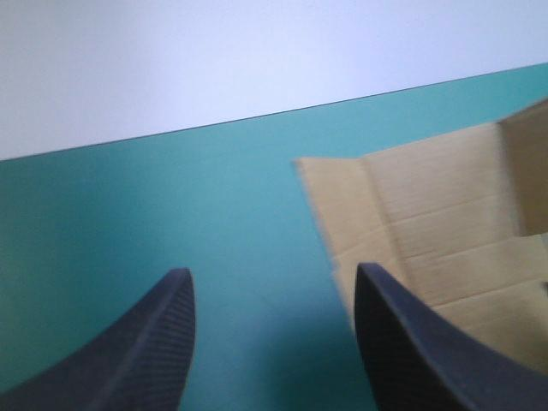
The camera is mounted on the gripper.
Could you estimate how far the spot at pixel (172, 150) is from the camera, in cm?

53.6

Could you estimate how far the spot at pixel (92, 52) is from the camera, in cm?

62.5

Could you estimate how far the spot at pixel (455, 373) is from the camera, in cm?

6.7

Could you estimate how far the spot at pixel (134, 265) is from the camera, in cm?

44.8

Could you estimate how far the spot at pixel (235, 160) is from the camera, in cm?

53.5

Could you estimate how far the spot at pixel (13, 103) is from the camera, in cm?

56.0

